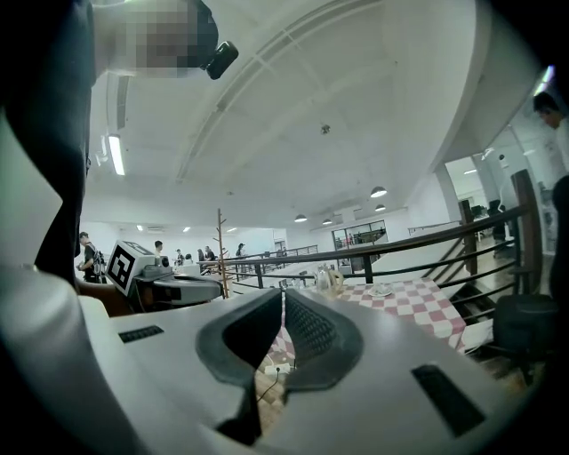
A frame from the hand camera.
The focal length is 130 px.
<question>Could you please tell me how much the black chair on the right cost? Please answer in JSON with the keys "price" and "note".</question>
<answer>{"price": null, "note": "The price can't be determined from the photo."}</answer>
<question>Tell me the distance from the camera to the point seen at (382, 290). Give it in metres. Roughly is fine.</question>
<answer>Close to 0.7 m.</answer>
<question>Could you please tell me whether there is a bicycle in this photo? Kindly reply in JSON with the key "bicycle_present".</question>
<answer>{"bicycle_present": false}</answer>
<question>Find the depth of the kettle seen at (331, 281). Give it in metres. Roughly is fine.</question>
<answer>Looks like 0.9 m.</answer>
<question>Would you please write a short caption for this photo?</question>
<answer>A wide-angle view from a gripper takes in a bright indoor space with railings, a checkered tablecloth and people in the background.</answer>
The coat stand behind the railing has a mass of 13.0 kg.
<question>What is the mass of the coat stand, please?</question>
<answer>The coat stand has a mass of 13.0 kg.</answer>
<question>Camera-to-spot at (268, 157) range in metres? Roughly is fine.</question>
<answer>3.5 m or so.</answer>
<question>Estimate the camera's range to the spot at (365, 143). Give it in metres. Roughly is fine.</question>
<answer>Approximately 3.1 m.</answer>
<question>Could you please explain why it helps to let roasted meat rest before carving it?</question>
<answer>Resting lets the juices settle back through the meat, so less of them run out when it is carved.</answer>
